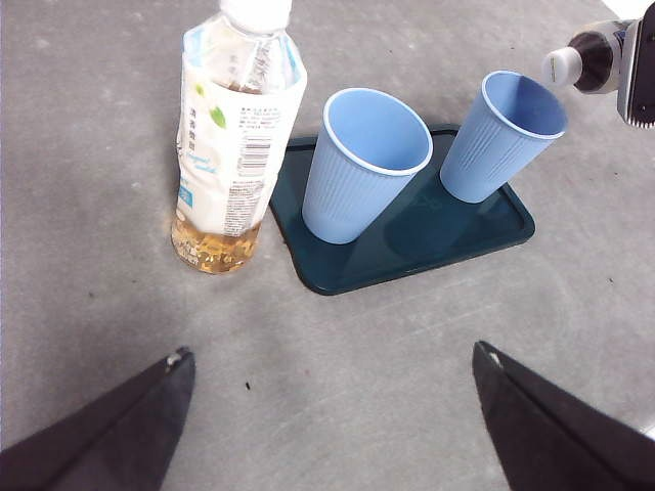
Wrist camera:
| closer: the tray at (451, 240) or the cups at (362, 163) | cups |
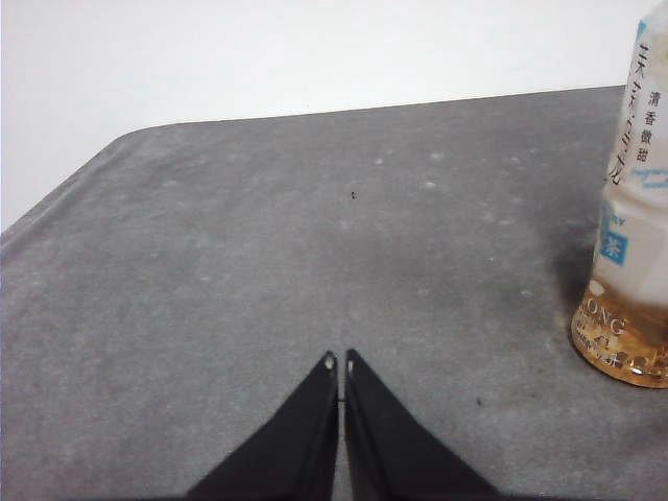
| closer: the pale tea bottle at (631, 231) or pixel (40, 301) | pale tea bottle at (631, 231) |
